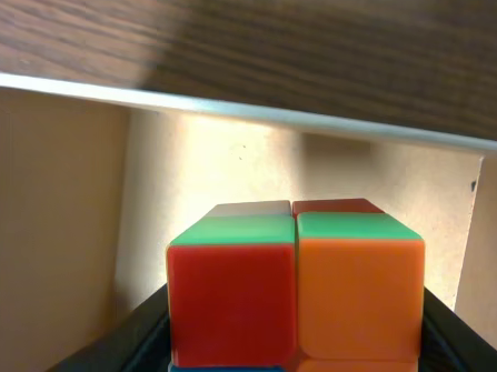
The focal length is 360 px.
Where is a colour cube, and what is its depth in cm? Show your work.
Pixel: (295, 277)
Endpoints: (168, 285), (423, 285)
Size in the image = 423 − 168 = 255 px
Actual size ≈ 5.1 cm
Distance from the camera = focal length × actual size ÷ size in the image = 360 × 5.1 ÷ 255 = 7.2 cm
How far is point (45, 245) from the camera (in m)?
0.127
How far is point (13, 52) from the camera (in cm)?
18.4
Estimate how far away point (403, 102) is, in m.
0.181
